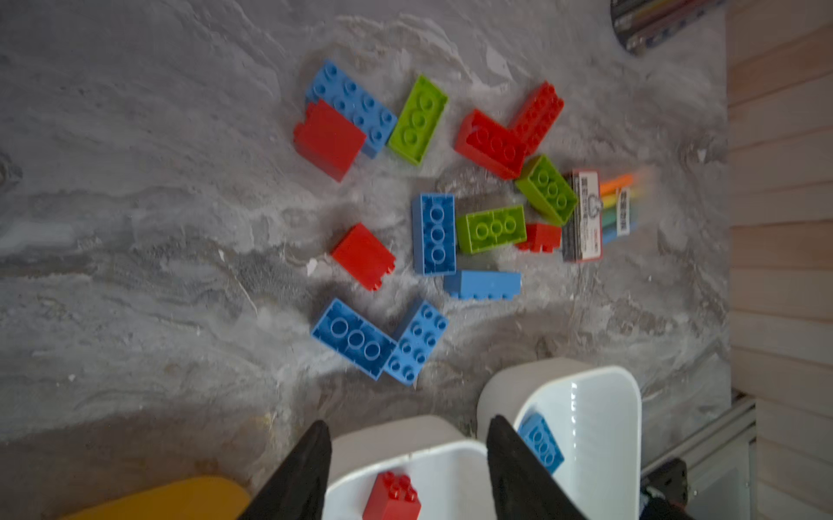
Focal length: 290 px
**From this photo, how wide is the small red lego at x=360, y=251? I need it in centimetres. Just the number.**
3.9

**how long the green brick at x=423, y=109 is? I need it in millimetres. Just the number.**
65

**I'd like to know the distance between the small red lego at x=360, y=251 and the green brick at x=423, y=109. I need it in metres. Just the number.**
0.129

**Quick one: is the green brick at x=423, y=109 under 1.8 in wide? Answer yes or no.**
yes

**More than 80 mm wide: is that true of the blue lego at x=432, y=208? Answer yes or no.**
no

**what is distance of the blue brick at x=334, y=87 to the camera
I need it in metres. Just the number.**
0.214

